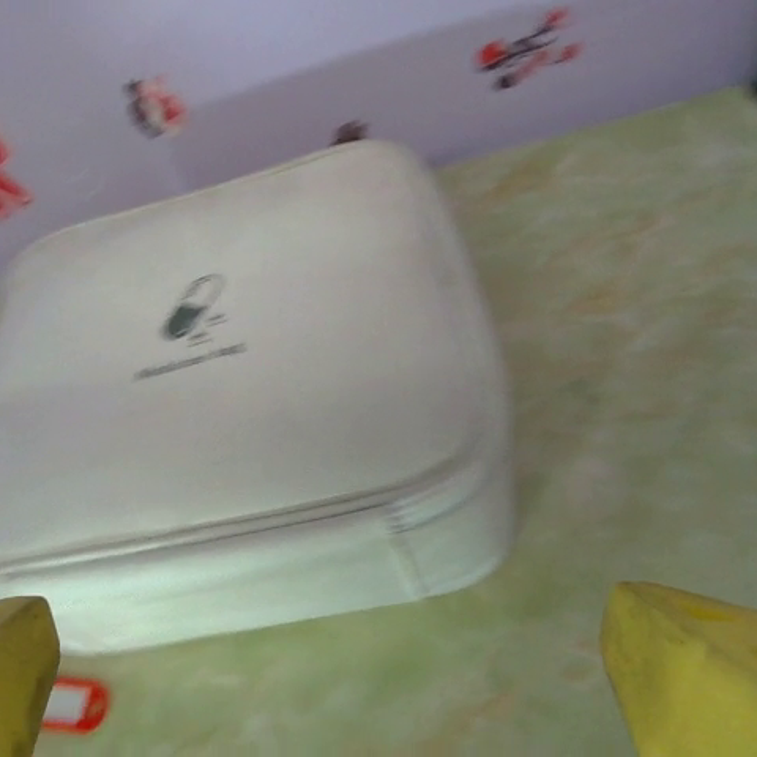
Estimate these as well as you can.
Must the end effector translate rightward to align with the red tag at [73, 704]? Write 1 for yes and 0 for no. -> 0
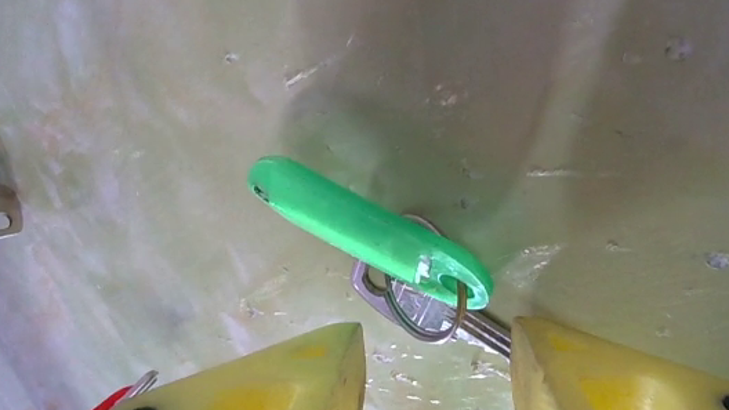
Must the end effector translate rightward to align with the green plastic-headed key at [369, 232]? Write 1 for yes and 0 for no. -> 0
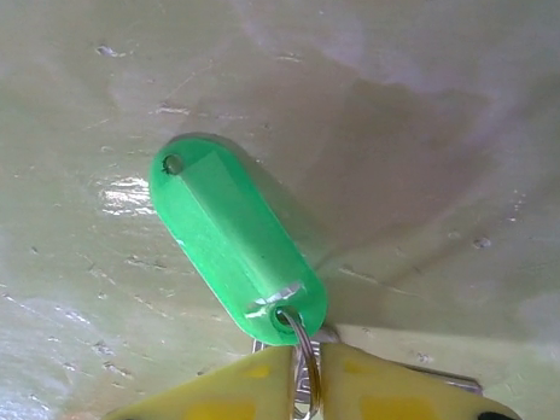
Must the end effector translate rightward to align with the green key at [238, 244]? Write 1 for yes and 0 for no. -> 0
